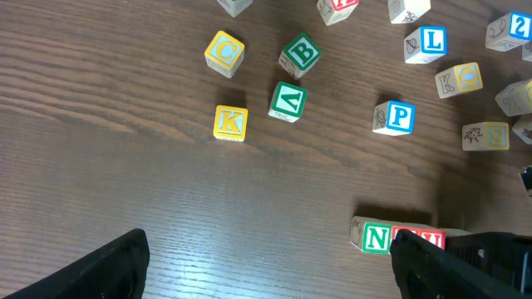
The horizontal offset in the image from the tool tip to the block located at (509, 32) is 27.1 cm to the right.
The horizontal offset in the image from the tool tip to the yellow-topped cube located at (231, 115) is 3.4 cm to the left.
The horizontal offset in the image from the tool tip to the wooden cube located at (459, 80) is 20.7 cm to the right.
